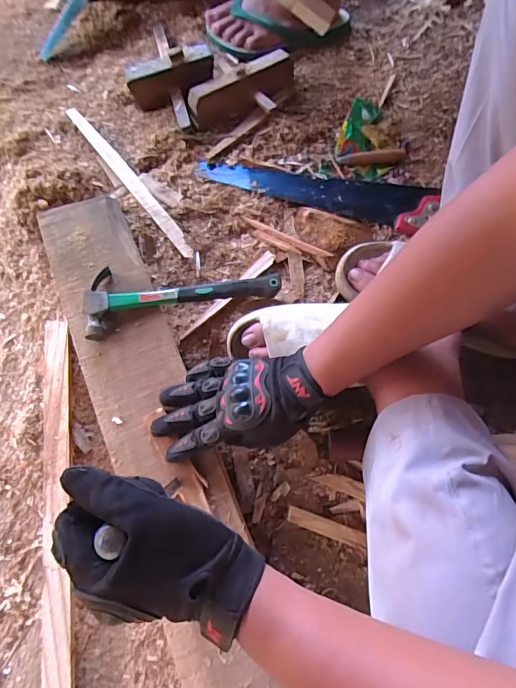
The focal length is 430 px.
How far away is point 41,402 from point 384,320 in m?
0.49

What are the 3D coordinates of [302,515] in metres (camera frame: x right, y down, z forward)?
(0.054, 0.209, 0.518)

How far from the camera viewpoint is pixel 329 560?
526mm

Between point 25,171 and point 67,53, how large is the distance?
30.5 centimetres

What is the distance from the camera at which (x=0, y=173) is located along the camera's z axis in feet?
2.34

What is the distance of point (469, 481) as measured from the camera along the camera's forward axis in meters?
0.36

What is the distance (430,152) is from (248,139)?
30.1 centimetres

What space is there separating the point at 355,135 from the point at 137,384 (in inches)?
20.92

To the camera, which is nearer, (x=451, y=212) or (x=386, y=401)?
(x=451, y=212)

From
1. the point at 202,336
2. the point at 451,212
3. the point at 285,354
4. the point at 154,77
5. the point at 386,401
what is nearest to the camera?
the point at 451,212

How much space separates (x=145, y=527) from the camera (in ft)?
0.87

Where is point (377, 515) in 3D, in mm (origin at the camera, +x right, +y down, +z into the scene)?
(113, 162, 401)

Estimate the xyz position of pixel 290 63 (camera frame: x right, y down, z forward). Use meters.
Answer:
(0.056, -0.488, 0.742)

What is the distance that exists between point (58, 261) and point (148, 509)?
0.45 m

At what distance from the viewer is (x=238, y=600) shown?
0.884ft

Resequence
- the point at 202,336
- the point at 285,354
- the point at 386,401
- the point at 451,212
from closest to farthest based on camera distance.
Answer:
the point at 451,212 → the point at 386,401 → the point at 285,354 → the point at 202,336

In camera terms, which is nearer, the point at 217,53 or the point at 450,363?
the point at 450,363

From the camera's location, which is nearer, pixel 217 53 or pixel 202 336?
pixel 202 336

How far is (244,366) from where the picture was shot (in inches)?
19.75

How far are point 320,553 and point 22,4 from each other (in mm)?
1118

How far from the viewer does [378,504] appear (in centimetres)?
40.6

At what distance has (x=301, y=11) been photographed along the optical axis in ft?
2.20

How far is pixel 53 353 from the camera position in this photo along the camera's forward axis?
0.61m
